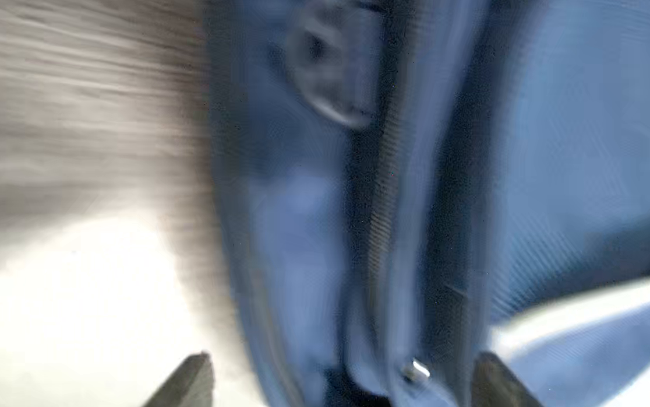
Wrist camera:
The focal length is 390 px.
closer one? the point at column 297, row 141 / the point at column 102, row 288 point at column 297, row 141
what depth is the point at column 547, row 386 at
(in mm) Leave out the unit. 141
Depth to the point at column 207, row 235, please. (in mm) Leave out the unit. 145
